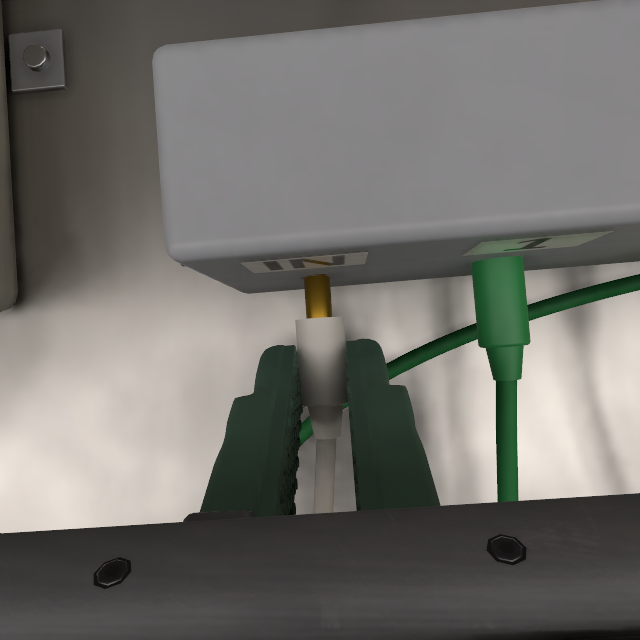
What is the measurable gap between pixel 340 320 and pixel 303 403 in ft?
0.089

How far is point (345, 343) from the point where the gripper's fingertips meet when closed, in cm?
1.1

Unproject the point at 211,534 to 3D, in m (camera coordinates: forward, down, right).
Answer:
(0.073, 0.030, -0.015)

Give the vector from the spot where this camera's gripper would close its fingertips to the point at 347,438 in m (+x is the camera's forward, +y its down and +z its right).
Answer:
(0.038, 0.030, 0.010)

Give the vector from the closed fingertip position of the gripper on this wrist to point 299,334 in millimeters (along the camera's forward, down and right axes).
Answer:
(-6, -11, -7)

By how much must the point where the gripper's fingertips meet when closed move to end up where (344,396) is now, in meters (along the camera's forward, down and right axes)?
(-0.007, 0.007, 0.006)

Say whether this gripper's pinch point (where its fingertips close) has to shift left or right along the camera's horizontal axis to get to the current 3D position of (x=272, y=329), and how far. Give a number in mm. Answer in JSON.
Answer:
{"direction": "left", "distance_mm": 19}

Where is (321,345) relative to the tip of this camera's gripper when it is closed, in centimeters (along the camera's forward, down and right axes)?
(-0.9, -0.8, -0.1)

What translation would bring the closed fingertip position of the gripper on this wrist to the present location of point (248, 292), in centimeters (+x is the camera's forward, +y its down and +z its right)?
(3.3, -2.6, -2.8)

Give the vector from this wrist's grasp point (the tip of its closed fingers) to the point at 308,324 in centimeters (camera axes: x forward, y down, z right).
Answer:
(-0.8, -1.4, -0.4)

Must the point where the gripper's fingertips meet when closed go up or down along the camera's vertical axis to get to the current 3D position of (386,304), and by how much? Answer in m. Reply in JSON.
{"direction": "up", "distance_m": 0.022}

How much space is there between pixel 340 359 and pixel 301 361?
1.2cm

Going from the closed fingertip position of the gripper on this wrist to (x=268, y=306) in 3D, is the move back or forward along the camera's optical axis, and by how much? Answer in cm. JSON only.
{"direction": "forward", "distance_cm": 4.1}

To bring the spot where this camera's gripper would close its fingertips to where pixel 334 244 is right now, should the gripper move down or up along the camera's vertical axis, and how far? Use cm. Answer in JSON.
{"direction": "up", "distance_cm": 3.2}

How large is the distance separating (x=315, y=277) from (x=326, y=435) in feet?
0.155

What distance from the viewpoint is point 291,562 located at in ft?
0.220

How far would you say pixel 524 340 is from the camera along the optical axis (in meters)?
0.153

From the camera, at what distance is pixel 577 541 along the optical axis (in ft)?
0.217

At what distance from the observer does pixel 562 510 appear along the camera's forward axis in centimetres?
7.1

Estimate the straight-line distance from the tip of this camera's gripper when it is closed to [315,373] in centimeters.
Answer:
1.0
